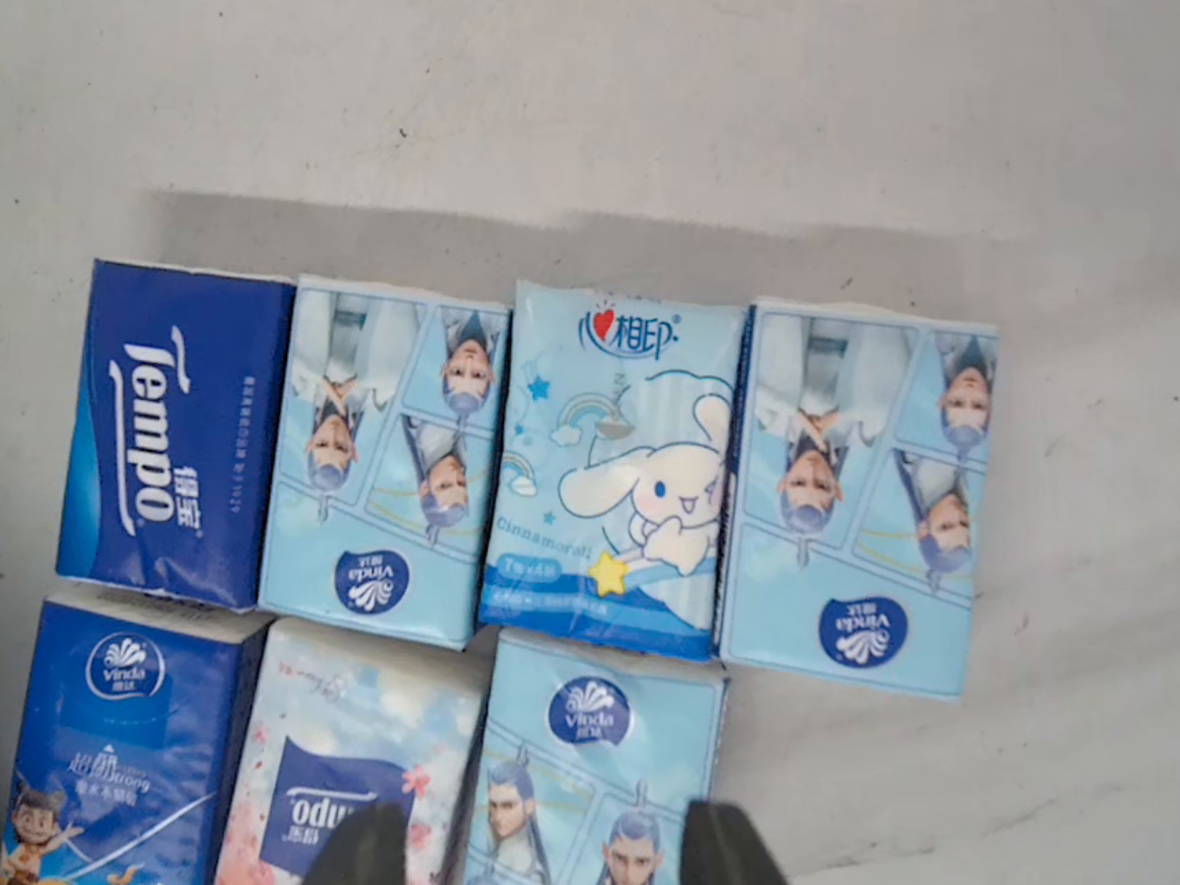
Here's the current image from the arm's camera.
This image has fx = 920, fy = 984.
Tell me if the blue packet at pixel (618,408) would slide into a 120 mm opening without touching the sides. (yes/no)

yes

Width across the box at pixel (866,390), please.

about 5 cm

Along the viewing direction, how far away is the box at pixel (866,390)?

about 19 cm

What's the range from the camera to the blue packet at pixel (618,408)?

about 20 cm

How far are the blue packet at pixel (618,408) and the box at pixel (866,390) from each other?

about 5 cm

